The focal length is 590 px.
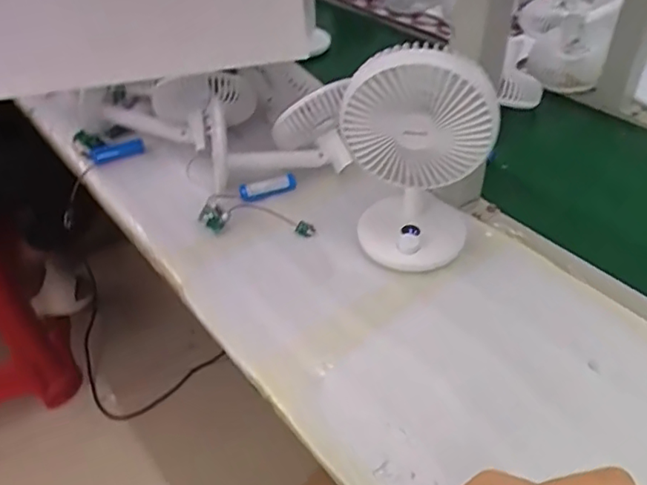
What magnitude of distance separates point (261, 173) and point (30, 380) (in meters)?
1.069

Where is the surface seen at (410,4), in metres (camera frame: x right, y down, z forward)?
(0.158, -0.433, 1.067)

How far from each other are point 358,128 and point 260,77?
261 millimetres

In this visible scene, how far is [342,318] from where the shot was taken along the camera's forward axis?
1.823ft

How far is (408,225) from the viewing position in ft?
1.998

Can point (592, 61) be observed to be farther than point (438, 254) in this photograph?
Yes

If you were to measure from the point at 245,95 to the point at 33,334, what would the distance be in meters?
1.065

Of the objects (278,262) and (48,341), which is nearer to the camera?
(278,262)

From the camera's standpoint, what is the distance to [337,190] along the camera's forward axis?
67.9cm

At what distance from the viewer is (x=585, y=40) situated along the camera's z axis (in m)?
0.845

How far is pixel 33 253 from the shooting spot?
4.570 ft

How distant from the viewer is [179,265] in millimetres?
661

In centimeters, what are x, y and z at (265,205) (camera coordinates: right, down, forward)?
(-6.7, -4.4, 68.5)

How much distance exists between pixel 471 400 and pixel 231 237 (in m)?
0.312

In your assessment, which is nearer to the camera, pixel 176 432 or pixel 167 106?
pixel 167 106

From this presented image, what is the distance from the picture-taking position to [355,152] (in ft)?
1.720

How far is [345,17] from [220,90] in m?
0.490

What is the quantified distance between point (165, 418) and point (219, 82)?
41.19 inches

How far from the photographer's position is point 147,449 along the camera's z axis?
152.1cm

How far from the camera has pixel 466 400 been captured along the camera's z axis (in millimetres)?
532

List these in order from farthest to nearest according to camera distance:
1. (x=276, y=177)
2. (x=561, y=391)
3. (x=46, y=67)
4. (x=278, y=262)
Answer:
(x=276, y=177) > (x=278, y=262) > (x=561, y=391) > (x=46, y=67)

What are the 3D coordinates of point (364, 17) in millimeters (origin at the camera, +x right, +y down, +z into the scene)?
(76, -418, 1091)

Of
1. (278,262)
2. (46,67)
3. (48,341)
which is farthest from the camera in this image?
(48,341)
